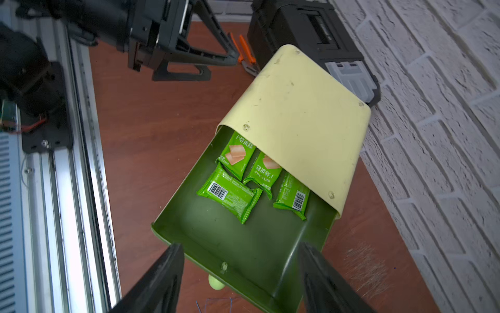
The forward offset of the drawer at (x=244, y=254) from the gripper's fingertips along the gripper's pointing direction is 4 in.
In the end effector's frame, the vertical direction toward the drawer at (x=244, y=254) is down.
